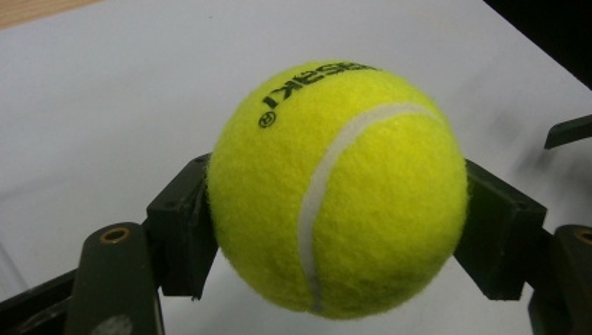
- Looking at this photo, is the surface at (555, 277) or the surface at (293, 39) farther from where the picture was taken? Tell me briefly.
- Farther: the surface at (293, 39)
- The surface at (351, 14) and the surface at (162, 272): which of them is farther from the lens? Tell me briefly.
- The more distant is the surface at (351, 14).
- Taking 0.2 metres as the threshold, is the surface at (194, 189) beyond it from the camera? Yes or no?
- no
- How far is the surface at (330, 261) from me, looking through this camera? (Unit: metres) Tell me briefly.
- It's 0.061 metres away.
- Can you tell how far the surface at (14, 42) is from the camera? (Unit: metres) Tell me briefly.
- 0.215 metres, roughly.
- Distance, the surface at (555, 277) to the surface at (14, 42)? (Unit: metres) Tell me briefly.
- It's about 0.318 metres.
